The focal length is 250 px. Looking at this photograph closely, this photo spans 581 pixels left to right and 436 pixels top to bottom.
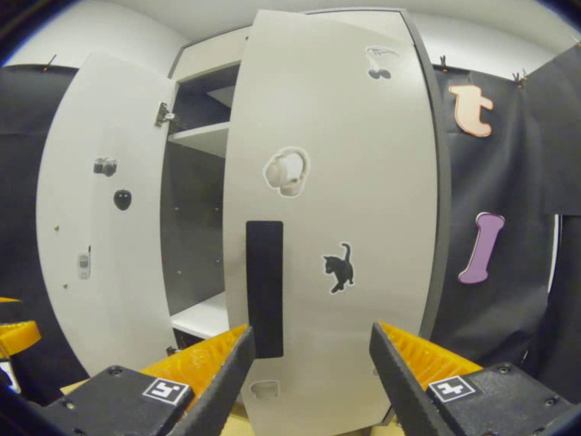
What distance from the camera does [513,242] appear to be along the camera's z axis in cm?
62.5

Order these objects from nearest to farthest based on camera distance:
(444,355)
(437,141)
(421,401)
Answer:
(421,401)
(444,355)
(437,141)

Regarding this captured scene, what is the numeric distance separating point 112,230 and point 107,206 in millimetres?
48

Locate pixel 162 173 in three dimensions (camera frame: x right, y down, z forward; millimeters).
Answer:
(-262, -107, 447)

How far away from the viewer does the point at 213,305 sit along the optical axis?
578 millimetres

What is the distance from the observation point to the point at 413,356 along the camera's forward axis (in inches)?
3.62

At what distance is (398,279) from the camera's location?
0.893 ft

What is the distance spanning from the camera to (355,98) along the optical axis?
0.271m

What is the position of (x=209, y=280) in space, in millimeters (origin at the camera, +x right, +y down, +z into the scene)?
(-219, 187, 616)

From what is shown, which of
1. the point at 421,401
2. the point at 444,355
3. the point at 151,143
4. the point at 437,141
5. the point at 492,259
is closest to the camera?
the point at 421,401

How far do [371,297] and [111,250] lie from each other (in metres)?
0.409

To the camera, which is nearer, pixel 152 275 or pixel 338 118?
pixel 338 118

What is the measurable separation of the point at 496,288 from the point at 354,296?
812 millimetres

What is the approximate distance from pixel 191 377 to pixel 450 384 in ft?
0.349

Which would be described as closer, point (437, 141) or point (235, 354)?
point (235, 354)

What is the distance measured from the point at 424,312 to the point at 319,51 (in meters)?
0.436

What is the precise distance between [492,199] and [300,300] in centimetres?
82.9

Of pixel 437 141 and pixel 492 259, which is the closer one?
pixel 437 141

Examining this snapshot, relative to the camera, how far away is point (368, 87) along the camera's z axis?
271mm

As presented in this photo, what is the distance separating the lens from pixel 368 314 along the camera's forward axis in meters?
0.273

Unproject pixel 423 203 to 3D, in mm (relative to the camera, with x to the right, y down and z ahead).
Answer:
(162, -23, 269)

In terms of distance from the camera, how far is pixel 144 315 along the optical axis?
388mm

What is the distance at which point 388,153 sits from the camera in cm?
27.2
